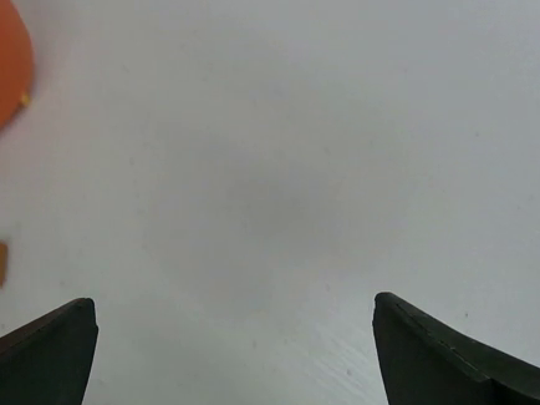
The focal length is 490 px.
I'd like the distance from the camera to the spot at (56, 39).

0.409 m.

Give the depth of the spot at (417, 131) relative to the camera.

0.382 m.

Can you tell if the spot at (233, 383) is closer to the camera than the spot at (23, 155)?

Yes.

What's the distance from my viewpoint to the spot at (538, 122)?

0.386 m.

